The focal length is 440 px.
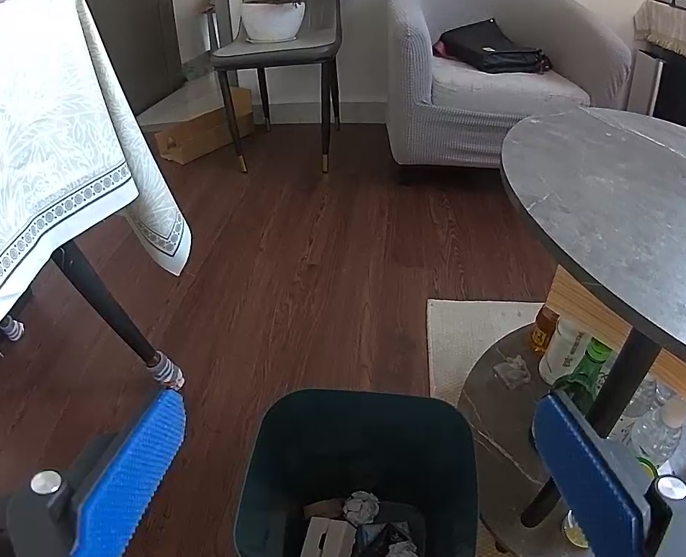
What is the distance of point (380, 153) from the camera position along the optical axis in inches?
62.32

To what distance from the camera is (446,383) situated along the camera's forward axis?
2.627 ft

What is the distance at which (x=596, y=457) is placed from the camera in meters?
0.081

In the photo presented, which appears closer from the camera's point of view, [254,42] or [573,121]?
[573,121]

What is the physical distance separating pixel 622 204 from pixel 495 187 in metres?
1.126

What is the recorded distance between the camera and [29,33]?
317 millimetres

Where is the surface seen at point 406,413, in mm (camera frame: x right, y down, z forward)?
(69, 150, 473)

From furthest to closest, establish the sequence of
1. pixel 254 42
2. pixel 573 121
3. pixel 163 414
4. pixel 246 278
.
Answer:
pixel 254 42, pixel 246 278, pixel 573 121, pixel 163 414

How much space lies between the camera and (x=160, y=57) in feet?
7.620

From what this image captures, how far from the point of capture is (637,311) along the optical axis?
0.697 feet

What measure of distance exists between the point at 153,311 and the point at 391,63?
908 millimetres

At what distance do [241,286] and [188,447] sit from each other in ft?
1.434

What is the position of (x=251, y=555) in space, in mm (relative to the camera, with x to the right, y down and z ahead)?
(-93, 278, 374)

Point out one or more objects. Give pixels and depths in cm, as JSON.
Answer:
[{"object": "plant", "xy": [287, 28], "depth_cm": 130.0}, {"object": "crumpled scrap", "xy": [511, 369], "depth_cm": 65.2}, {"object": "dark green bin", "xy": [359, 424], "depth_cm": 50.2}, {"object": "grey armchair", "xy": [490, 77], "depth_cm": 112.4}]

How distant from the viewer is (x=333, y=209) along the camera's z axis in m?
1.293

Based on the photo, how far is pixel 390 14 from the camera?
1.045 meters

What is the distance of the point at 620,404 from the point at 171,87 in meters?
2.911

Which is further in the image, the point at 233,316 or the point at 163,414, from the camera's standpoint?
the point at 233,316
